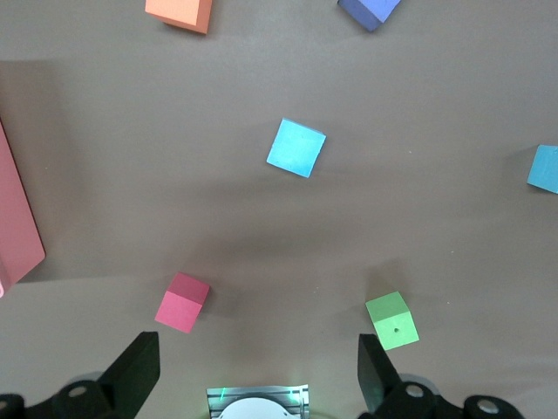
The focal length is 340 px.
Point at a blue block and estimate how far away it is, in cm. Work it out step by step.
Location: (543, 176)
Endpoints: (542, 145), (542, 188)
Span in the image = 188 - 145 = 43 px
Physical span ≈ 6.4 cm
Depth = focal length · physical span / span in the image = 340 · 6.4 / 43 = 50.6 cm
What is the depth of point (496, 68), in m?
0.467
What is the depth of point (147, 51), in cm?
45.7
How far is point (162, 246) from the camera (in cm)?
54.9
